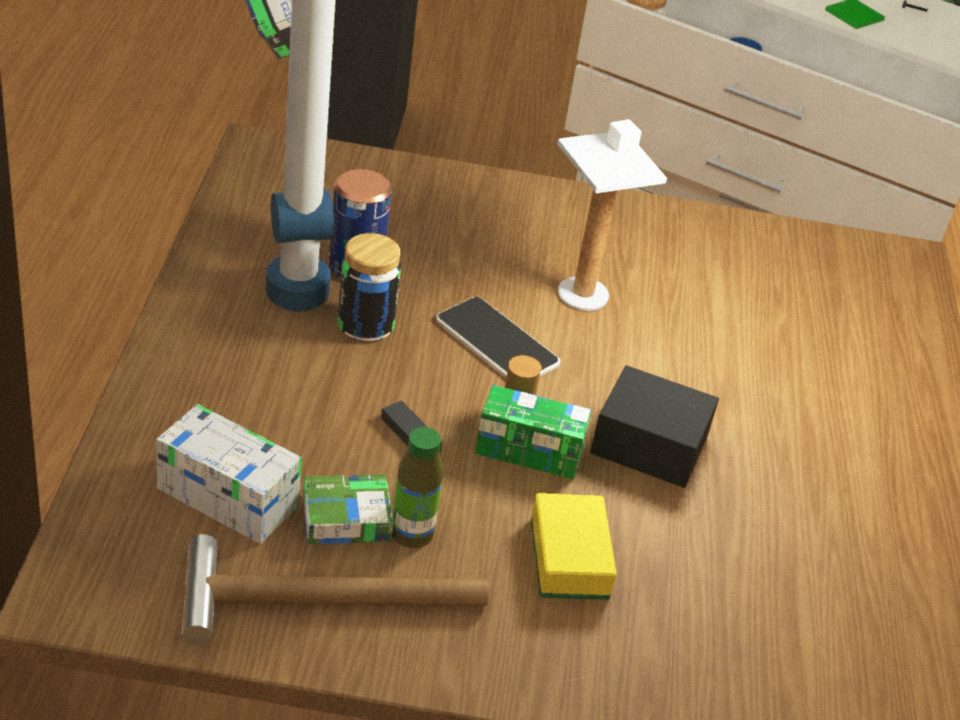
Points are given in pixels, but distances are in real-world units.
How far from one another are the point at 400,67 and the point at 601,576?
91.43 inches

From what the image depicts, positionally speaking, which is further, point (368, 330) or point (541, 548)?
point (368, 330)

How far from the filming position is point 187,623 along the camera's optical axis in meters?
1.37

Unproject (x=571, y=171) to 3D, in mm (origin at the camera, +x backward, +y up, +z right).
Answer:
(-3799, 468, 227)

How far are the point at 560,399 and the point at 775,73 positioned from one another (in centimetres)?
123.7

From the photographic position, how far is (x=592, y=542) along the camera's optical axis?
4.879 feet

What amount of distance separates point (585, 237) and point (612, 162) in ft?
0.36

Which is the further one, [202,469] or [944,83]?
[944,83]

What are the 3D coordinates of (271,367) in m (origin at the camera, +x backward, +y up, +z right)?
(-1.681, -0.008, -0.229)

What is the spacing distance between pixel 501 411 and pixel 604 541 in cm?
18.3

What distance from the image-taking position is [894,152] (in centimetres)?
268.3

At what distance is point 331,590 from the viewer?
142.1cm

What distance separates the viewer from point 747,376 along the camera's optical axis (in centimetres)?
177.0

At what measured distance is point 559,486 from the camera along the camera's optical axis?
5.231 feet

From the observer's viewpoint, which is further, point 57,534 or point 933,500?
point 933,500

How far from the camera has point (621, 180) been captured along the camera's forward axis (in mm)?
1688

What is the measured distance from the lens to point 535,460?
5.250ft
